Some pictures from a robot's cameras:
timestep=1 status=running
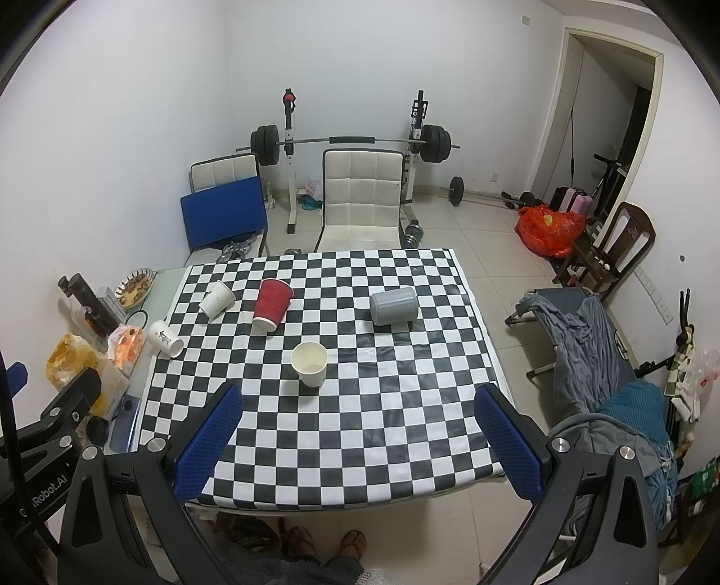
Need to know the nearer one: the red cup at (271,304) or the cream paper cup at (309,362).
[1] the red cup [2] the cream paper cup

[2] the cream paper cup

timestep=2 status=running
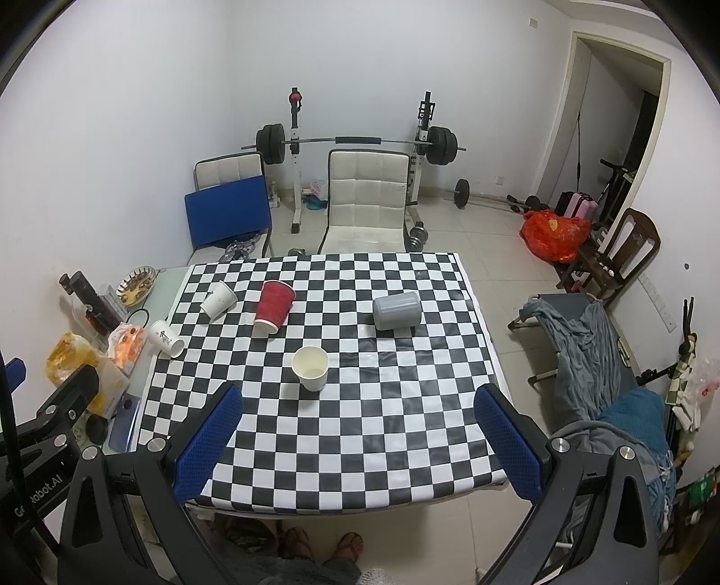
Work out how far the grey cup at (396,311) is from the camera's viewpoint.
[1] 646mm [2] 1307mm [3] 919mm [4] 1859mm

[1] 646mm

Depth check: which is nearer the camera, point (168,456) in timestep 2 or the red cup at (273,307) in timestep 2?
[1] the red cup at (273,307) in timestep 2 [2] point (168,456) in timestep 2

[2] point (168,456) in timestep 2

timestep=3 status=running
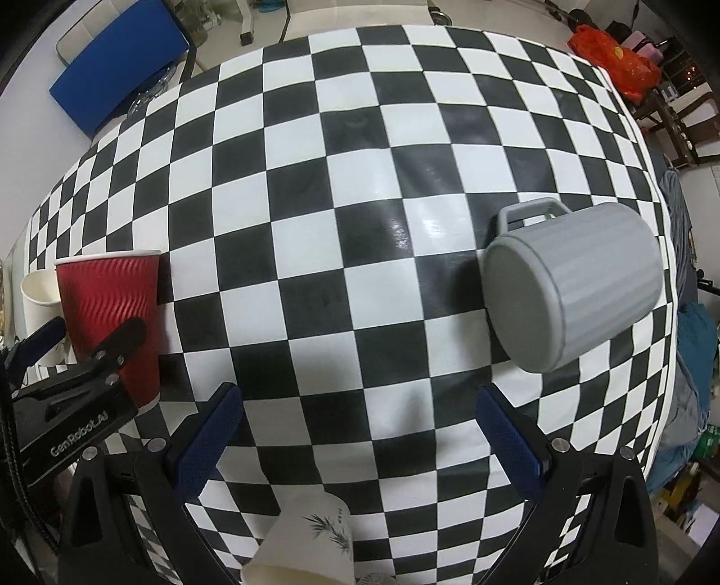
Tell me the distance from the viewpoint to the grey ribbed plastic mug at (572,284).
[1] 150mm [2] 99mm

[2] 99mm

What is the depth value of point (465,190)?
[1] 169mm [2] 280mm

[1] 169mm

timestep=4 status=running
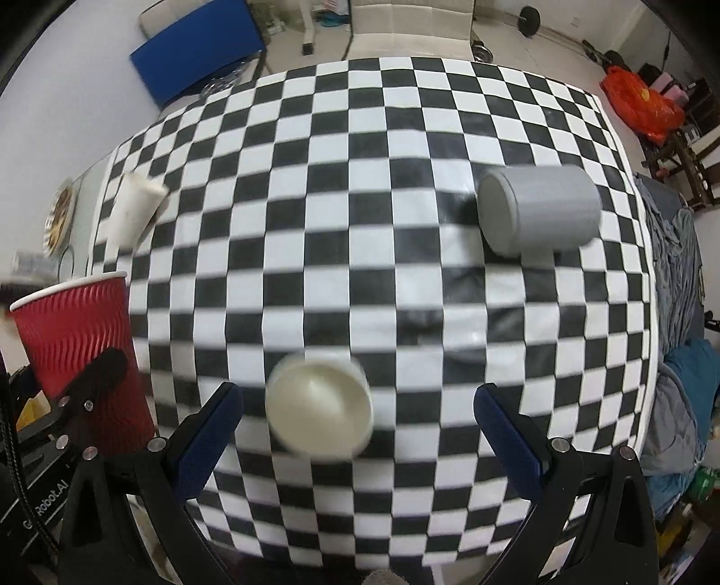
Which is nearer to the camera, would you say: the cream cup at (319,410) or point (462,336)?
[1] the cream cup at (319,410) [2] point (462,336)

[1] the cream cup at (319,410)

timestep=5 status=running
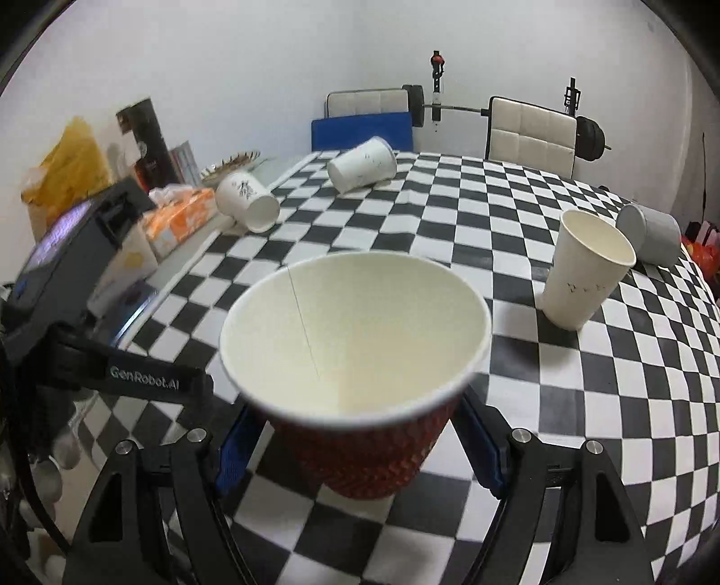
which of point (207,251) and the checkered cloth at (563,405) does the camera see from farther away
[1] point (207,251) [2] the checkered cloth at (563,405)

[1] point (207,251)

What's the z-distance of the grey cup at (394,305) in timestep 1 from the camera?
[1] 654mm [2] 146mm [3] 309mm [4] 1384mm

[1] 654mm

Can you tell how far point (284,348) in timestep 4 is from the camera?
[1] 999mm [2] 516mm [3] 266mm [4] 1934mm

[3] 266mm

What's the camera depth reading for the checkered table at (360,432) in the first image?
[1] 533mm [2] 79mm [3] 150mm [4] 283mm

[1] 533mm

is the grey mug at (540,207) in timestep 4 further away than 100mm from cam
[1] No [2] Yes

[2] Yes

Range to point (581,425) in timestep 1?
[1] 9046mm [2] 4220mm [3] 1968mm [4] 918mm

[4] 918mm

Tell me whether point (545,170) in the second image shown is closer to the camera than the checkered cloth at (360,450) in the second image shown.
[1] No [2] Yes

[1] No

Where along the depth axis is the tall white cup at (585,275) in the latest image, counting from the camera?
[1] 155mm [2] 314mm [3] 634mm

[1] 155mm

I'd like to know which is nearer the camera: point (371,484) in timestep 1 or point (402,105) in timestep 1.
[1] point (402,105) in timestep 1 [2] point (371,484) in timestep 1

[2] point (371,484) in timestep 1

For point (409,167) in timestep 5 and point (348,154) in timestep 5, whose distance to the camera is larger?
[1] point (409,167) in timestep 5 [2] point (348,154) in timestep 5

[1] point (409,167) in timestep 5

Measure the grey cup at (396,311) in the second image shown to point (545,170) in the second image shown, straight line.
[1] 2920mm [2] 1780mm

[1] 2920mm

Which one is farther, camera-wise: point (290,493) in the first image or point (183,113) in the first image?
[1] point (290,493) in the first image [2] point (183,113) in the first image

[2] point (183,113) in the first image

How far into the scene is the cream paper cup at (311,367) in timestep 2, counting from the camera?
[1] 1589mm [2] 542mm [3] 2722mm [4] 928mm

[2] 542mm

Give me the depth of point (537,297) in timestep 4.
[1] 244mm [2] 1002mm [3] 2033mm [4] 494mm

[1] 244mm

